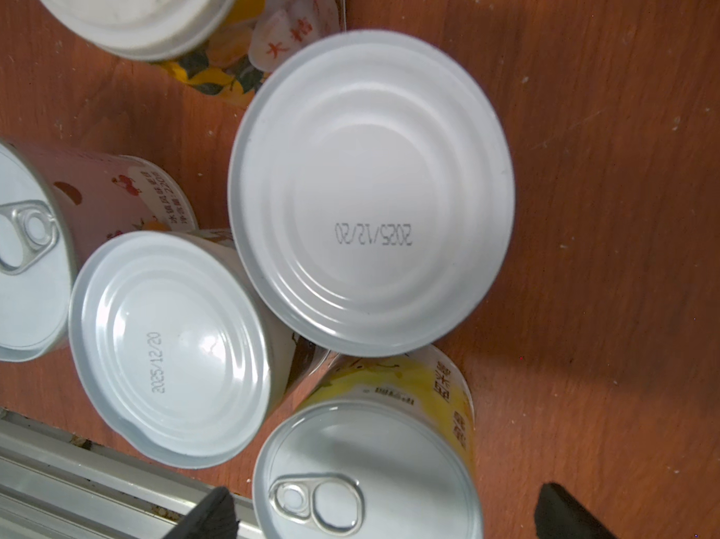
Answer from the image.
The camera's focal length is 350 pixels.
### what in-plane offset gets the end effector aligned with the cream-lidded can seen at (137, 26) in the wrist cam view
55 mm to the left, 105 mm up

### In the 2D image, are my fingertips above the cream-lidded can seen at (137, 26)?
no

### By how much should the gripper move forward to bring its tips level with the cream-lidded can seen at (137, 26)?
~38 mm

